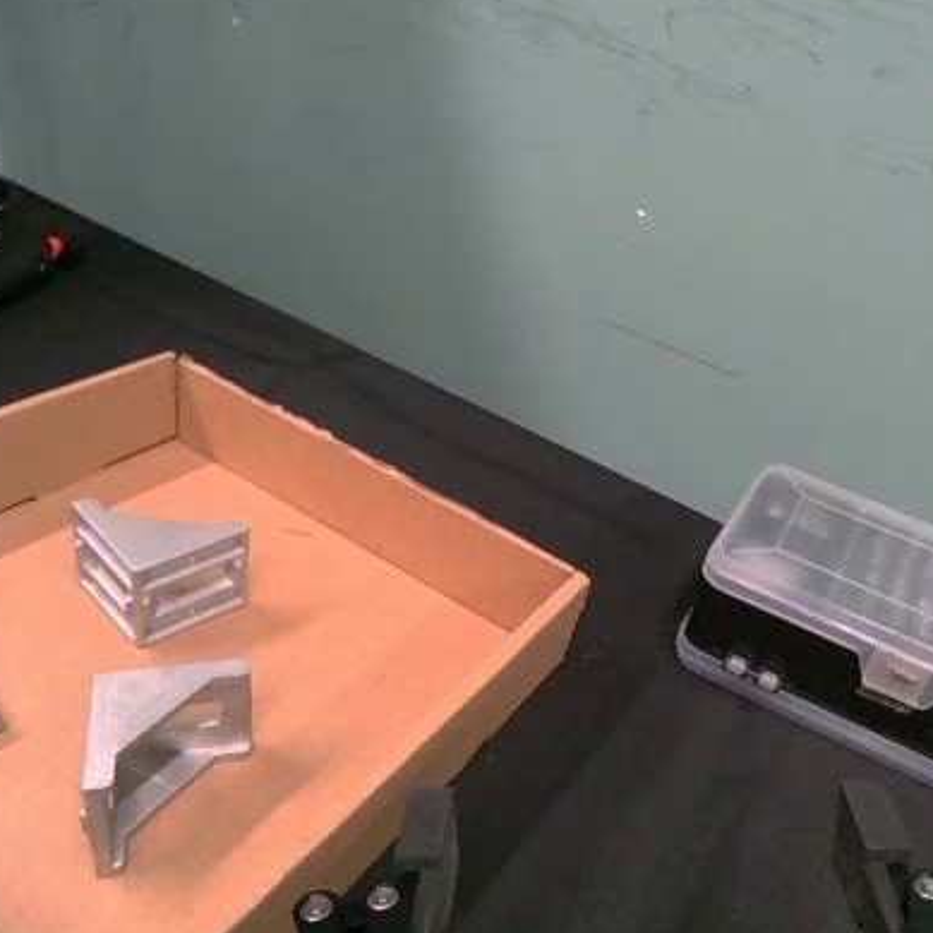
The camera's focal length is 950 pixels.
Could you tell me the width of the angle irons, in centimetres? Around 6 centimeters
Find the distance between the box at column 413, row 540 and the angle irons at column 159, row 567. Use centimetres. Around 9 centimeters
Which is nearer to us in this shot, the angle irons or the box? The angle irons
